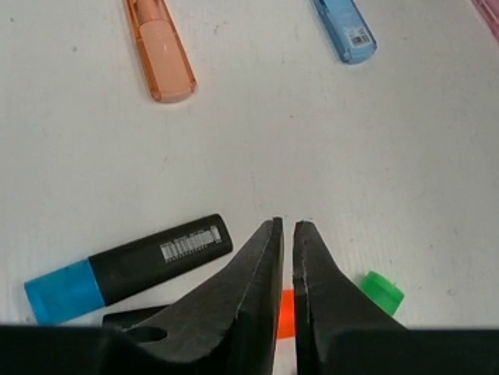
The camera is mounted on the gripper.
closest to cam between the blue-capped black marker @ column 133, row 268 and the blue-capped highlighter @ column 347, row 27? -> the blue-capped black marker
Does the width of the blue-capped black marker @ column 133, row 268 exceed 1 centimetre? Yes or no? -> yes
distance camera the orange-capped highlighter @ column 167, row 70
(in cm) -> 32.5 centimetres
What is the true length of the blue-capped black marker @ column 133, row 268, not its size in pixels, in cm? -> 10.4 centimetres
